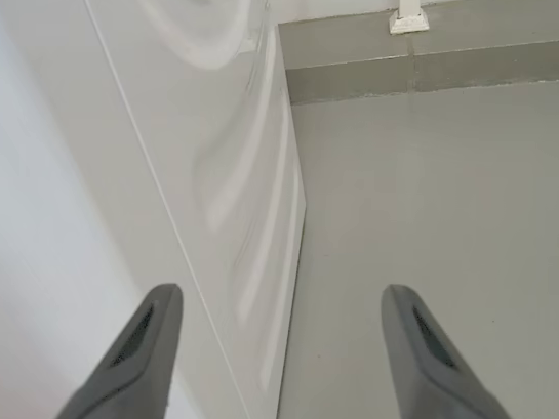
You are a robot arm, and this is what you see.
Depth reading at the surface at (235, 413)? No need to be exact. Close to 359 millimetres.
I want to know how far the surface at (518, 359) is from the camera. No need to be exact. Estimated at 524 millimetres.
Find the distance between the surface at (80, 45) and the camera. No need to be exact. I'd estimate 193 millimetres.
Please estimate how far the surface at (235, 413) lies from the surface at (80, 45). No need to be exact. Around 273 millimetres.
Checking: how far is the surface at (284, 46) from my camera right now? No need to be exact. Approximately 1133 millimetres.
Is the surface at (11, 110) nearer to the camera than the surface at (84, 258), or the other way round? That's the surface at (11, 110).
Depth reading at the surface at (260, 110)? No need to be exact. The surface at (260, 110) sits about 494 millimetres away.
